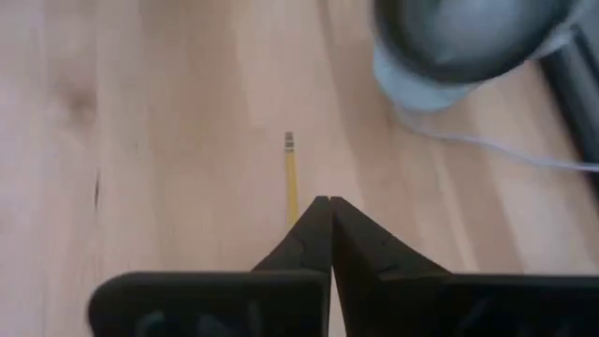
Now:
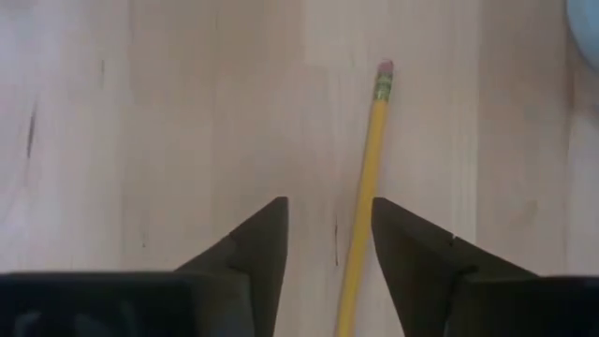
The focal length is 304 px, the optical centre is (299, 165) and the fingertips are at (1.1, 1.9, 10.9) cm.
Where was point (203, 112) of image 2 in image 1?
[198, 167]
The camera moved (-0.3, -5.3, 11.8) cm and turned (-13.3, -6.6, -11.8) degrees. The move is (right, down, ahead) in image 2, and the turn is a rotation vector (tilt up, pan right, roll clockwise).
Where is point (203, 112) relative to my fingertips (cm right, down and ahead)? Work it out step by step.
Match in image 1: (198, 167)
Lens distortion: small
With the camera's turn undone = (198, 167) rotated by (13.3, 6.6, 11.8) degrees = (242, 79)
Parallax in x = 242 - 203 = 39 px
Pixels from centre = 242 - 299 = -57 px
Depth = (focal length × move right - pixels from centre × move ahead) / parallax = (304 × (-0.3) - (-57) × 11.8) / 39 = (-91.2 - (-672.6)) / 39 = 581.4 / 39 = 14.9 cm
Right of the camera = (x - centre x) × depth / focal length = (203 - 299) × 14.9 / 304 = -4.7 cm
Down from the camera = (y - centre y) × depth / focal length = (112 - 165) × 14.9 / 304 = -2.6 cm
From the fingertips = (right, down, depth) - fingertips = (-4.7, -2.6, 14.9) - (1.1, 1.9, 10.9) = (-5.8, -4.5, 4.0) cm
Between the fingers? no
